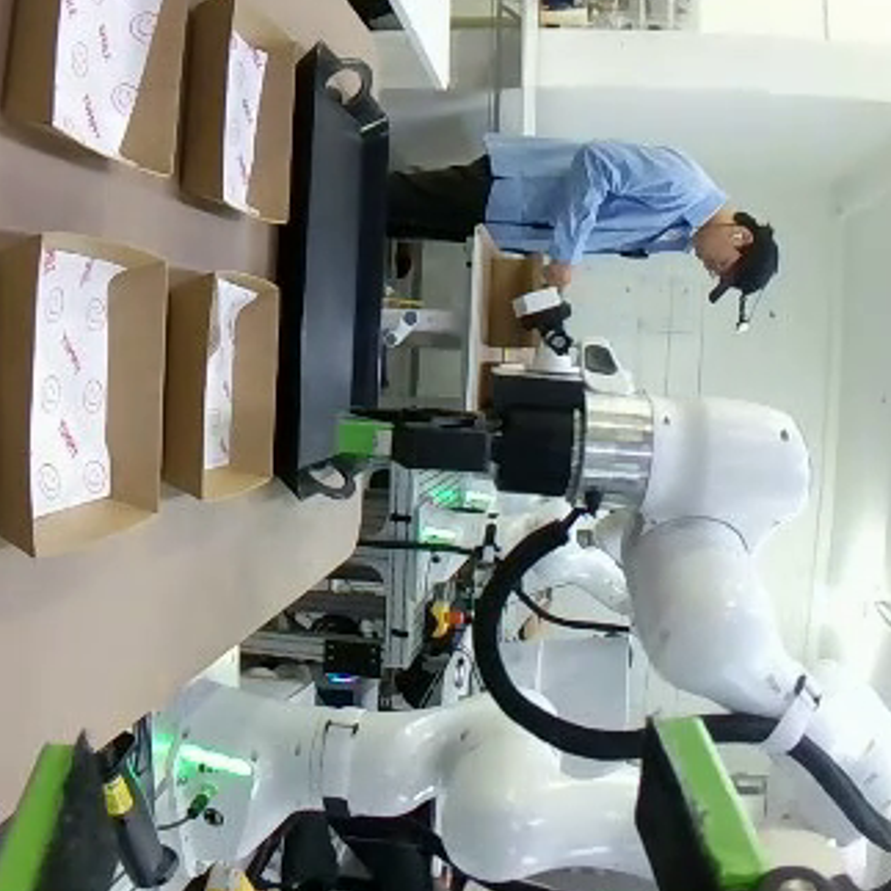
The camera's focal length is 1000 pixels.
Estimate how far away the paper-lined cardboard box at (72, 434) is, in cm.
50.2
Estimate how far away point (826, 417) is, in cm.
484.6
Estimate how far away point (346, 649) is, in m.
2.59
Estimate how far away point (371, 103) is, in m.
1.00
